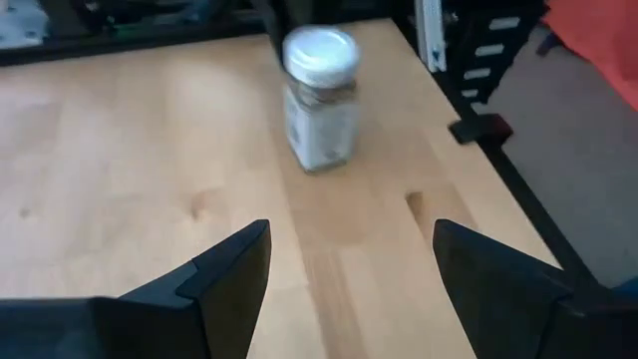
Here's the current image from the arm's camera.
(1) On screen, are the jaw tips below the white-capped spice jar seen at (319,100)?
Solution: Yes.
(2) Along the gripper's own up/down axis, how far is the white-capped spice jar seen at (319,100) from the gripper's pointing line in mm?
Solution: Up by 34 mm.
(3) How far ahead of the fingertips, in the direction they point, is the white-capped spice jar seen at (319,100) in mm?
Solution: 124 mm.
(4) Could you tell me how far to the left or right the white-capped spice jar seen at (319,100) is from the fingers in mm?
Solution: Left by 12 mm.
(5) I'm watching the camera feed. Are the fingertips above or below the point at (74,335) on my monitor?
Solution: Above.
